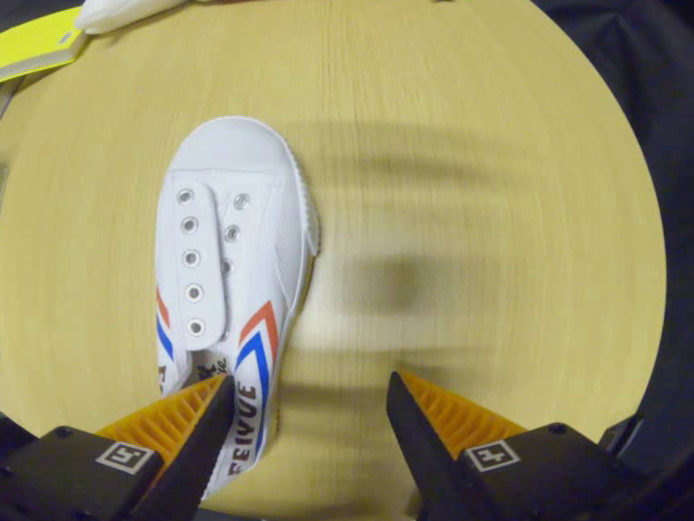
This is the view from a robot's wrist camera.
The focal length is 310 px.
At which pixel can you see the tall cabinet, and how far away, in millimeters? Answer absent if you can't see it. absent
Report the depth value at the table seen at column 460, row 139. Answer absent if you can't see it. It's 195 millimeters away.
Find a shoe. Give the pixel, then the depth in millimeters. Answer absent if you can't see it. column 233, row 257, 143 millimeters
